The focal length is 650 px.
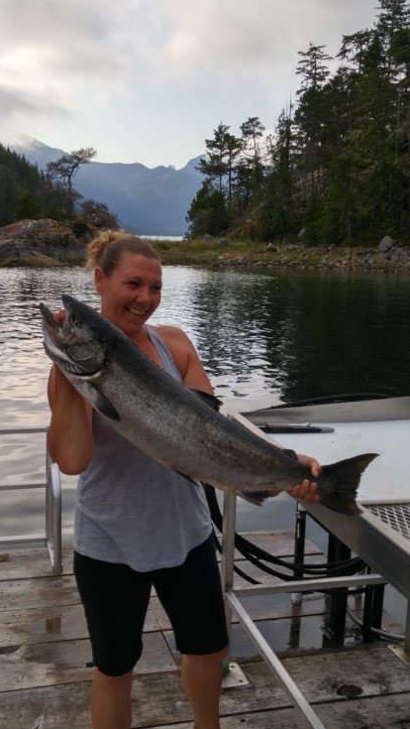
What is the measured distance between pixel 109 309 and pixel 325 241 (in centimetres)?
7068

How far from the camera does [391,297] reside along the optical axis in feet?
131

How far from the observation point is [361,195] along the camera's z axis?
217ft

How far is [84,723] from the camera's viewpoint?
3412mm

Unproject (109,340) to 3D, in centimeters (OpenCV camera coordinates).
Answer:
(-34, -8, 227)

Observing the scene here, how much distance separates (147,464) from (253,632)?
1.44 m

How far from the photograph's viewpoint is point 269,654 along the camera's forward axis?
329 centimetres

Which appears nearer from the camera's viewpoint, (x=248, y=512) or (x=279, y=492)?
(x=279, y=492)

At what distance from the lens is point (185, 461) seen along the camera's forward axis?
2.35 metres

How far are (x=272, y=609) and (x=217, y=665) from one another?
2.50 meters

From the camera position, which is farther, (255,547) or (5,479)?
(5,479)

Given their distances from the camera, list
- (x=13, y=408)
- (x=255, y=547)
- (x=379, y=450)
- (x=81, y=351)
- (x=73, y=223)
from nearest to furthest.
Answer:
(x=81, y=351)
(x=379, y=450)
(x=255, y=547)
(x=13, y=408)
(x=73, y=223)

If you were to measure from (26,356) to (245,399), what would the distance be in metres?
8.30

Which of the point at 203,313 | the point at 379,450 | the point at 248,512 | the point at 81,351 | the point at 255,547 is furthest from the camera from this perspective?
the point at 203,313

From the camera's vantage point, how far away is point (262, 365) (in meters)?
22.5

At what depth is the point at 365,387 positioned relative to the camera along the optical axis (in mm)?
19934

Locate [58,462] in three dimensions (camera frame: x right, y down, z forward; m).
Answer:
(-0.54, 0.36, 2.39)

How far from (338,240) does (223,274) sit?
17.6 m

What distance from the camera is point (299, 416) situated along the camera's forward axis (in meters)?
4.11

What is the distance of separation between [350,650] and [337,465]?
7.60ft

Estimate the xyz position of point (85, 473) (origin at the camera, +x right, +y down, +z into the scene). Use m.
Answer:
(-0.48, 0.44, 2.60)

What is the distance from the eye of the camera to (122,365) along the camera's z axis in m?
2.28

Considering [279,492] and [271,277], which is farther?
[271,277]
